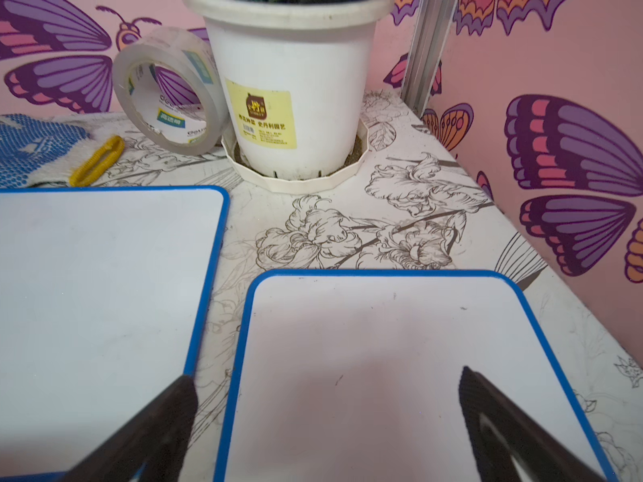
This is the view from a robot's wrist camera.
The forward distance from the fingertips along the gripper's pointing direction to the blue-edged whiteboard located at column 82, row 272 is 11.2 centimeters.
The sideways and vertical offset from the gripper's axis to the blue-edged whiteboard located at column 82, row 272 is 19.3 centimeters to the left and 2.9 centimeters down.
